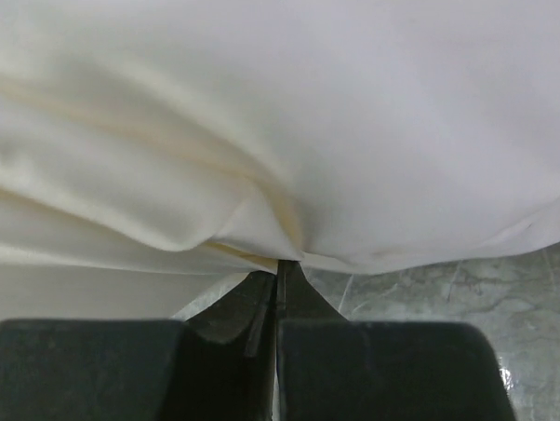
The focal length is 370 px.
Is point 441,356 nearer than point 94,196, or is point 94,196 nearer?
point 441,356

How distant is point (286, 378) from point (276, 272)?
83 millimetres

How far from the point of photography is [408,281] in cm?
26.4

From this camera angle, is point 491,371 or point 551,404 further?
point 551,404

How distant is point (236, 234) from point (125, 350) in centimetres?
8.8

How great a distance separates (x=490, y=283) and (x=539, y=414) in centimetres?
7.6

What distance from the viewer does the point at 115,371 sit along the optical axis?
32mm

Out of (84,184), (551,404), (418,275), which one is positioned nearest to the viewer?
(84,184)

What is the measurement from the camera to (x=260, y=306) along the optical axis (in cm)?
8.7

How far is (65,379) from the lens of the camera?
0.03m

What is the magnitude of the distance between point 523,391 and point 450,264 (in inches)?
3.27

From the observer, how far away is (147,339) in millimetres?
33

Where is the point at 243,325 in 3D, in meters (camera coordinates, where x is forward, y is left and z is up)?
(0.073, 0.007, -0.023)

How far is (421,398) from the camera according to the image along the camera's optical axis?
0.03 metres

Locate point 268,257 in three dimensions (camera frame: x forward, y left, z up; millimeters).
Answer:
(129, 4, -17)

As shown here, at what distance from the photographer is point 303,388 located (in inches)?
1.18

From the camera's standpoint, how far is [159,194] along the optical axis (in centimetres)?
11.5

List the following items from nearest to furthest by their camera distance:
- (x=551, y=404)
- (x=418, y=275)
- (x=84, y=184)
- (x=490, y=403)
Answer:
1. (x=490, y=403)
2. (x=84, y=184)
3. (x=551, y=404)
4. (x=418, y=275)

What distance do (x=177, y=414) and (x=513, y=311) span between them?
0.788ft

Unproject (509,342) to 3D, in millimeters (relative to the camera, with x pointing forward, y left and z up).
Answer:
(214, -139, -80)

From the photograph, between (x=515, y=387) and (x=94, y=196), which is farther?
(x=515, y=387)

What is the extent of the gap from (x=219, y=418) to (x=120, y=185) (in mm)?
83

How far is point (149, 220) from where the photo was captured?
0.12 m
